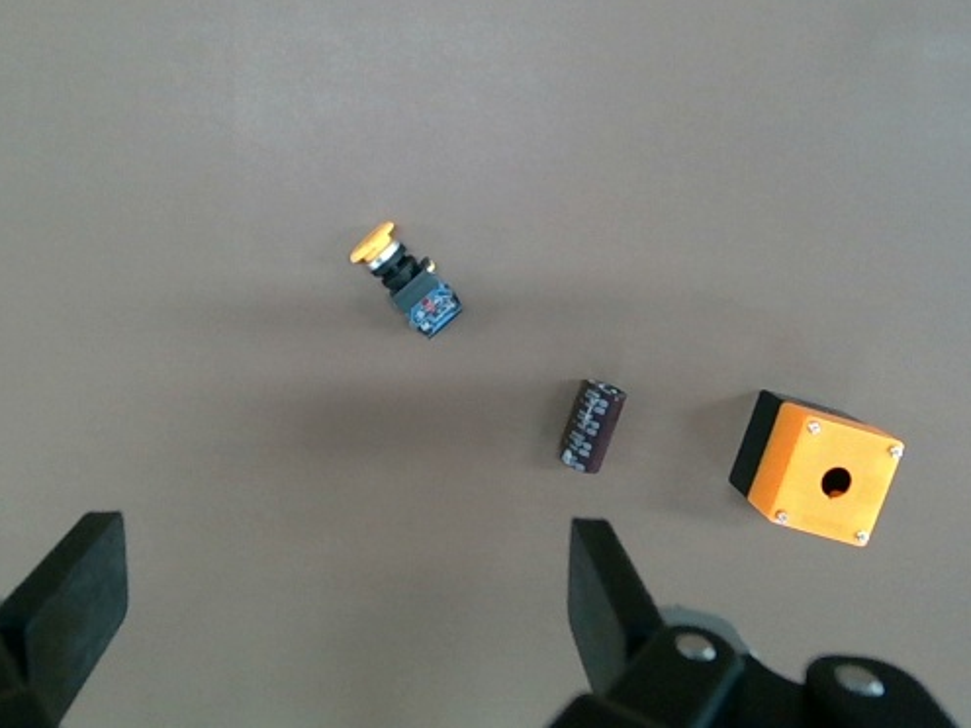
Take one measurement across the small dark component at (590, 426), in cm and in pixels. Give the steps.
True size ≈ 6.4 cm
Edges: (577, 468), (605, 382)
Size in the image = √((605 − 577)² + (468 − 382)²) = 90 px
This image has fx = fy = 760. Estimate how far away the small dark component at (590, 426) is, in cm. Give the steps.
Depth = focal length × true size / size in the image = 760 × 6.4 / 90 = 54.0 cm
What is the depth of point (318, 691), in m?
0.582
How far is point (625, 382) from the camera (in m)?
0.554
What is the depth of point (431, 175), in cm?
53.1
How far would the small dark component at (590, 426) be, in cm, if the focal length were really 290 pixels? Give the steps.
Depth = focal length × true size / size in the image = 290 × 6.4 / 90 = 20.6 cm
